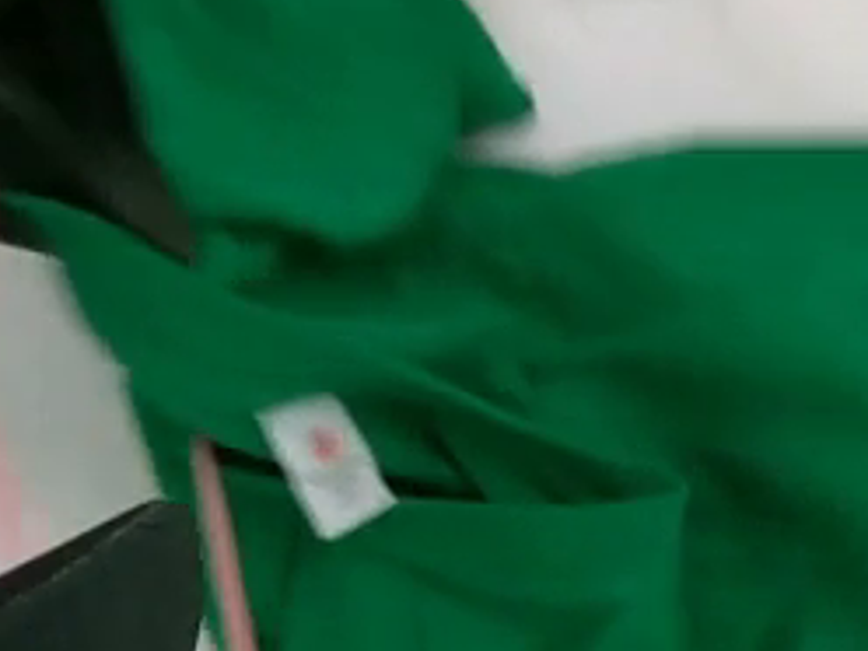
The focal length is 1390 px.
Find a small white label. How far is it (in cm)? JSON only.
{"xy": [313, 439], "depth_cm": 35.5}
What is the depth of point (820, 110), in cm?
55.5
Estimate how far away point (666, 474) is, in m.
0.424
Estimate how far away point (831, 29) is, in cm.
58.0
